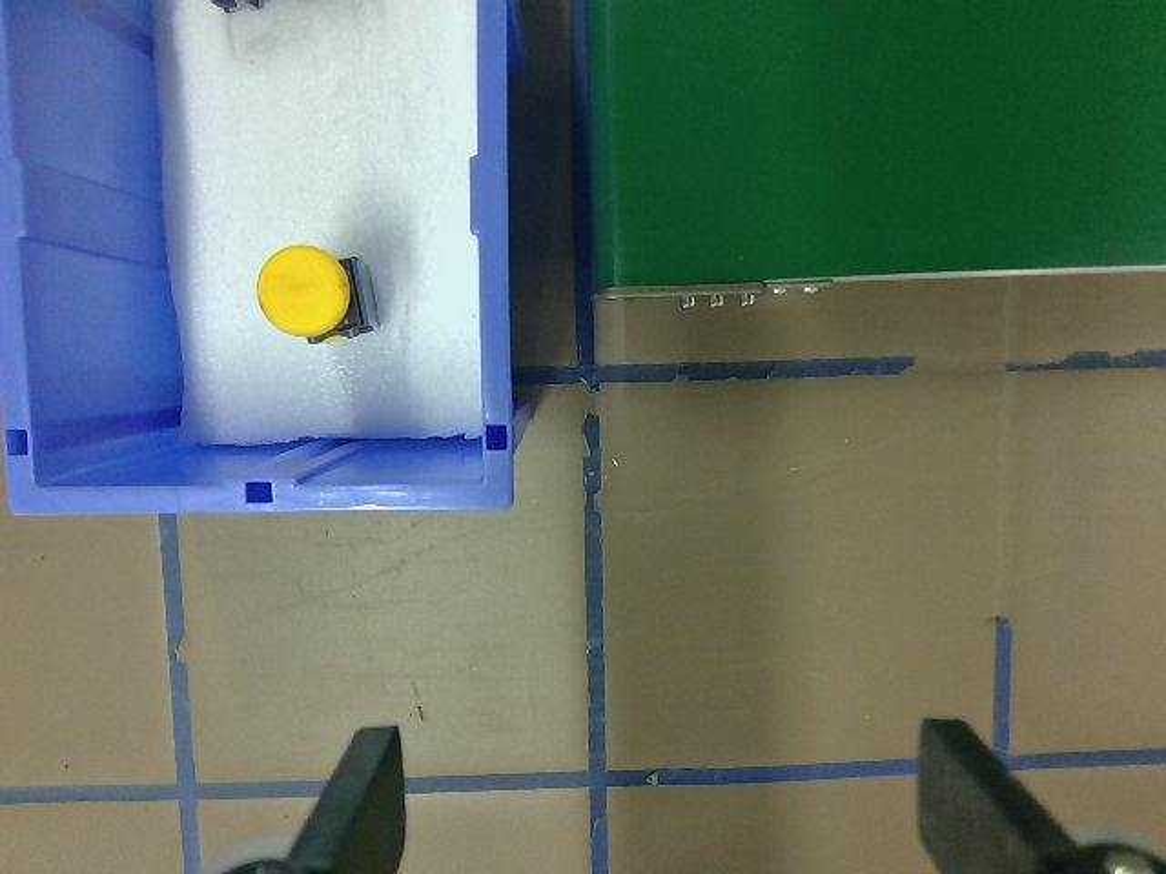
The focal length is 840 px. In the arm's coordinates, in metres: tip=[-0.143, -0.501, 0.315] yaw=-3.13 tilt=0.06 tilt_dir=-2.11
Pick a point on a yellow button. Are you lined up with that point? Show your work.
Yellow button: pixel (305, 295)
Spot straight below the gripper: (596, 507)
Gap right in the image ≈ -0.126 m
Gap up in the image ≈ 0.109 m
Image right, in the arm's axes = (cos(yaw), sin(yaw)) = (cos(-3.13), sin(-3.13)) = (-1.000, -0.012)
Image up, in the arm's axes = (-sin(yaw), cos(yaw)) = (0.012, -1.000)
Move = gap right · image right + gap up · image up = -0.126 · (-1.000, -0.012) + 0.109 · (0.012, -1.000) = (0.127, -0.107) m
Goal = tip + move = (-0.143, -0.501) + (0.127, -0.107) = (-0.016, -0.608) m
Length of the move = √(0.127² + (-0.107)²) = 0.166 m
Lined up (within 0.02 m)? 0.166 ≥ 0.02, so no
